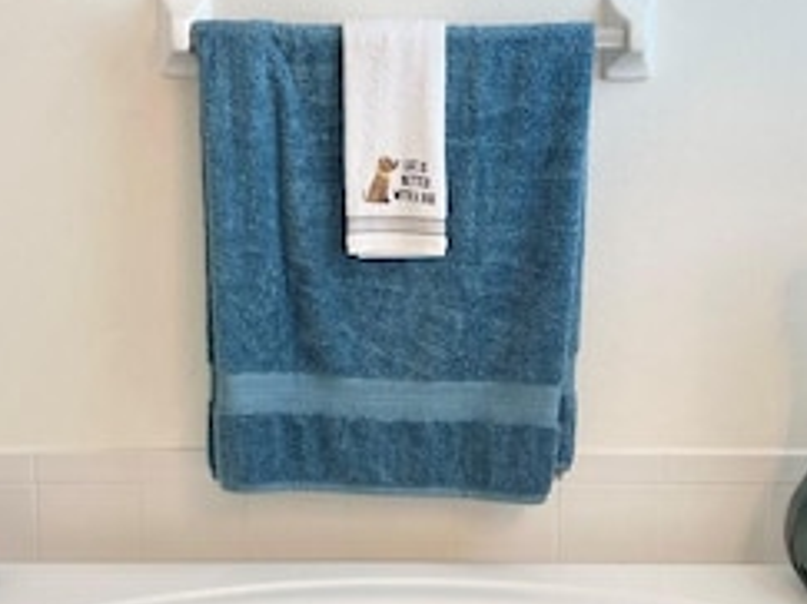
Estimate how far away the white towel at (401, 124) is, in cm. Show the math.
Opposite edges: (393, 19), (395, 260)
Physical size ≈ 28.5 cm
Size in the image = √((395 − 393)² + (260 − 19)²) = 241 px
Focal length ≈ 1610 px
Depth = focal length × physical size / size in the image = 1610 × 28.5 / 241 = 190.4 cm
